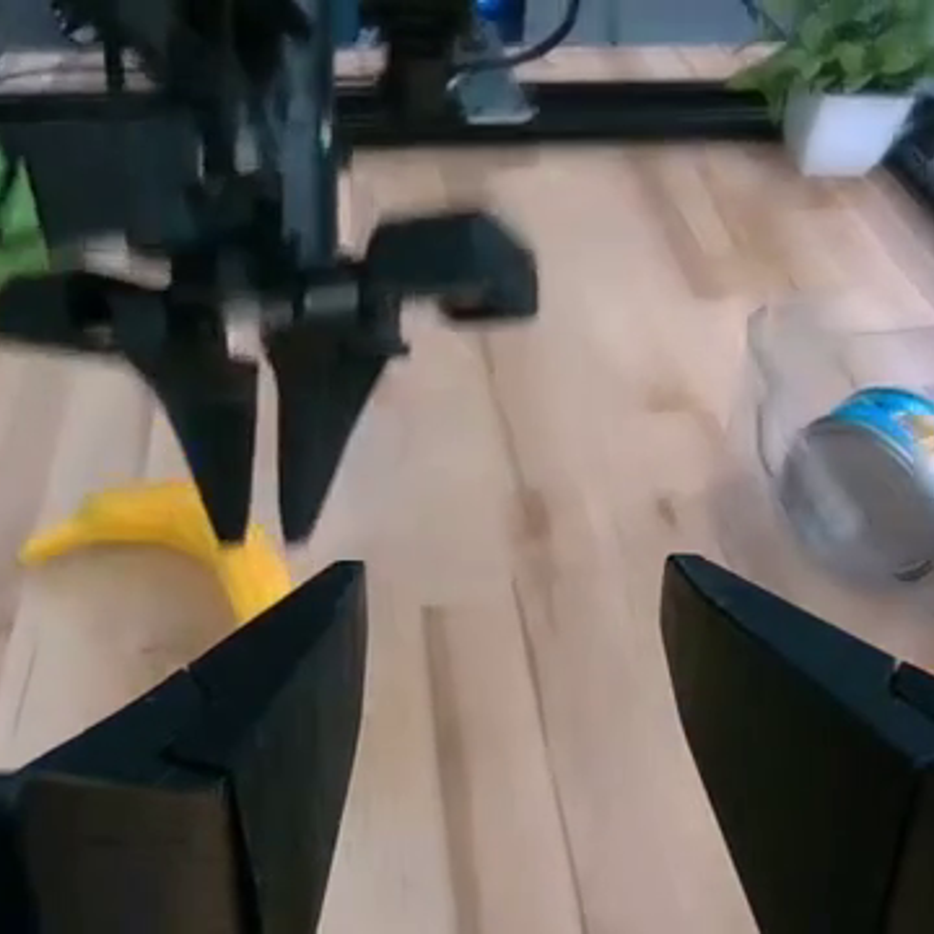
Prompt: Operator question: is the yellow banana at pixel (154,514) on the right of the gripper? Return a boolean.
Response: false

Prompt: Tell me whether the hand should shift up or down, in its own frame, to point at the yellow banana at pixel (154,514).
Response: down

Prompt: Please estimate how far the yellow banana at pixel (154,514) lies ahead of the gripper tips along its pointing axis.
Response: 25.6 cm

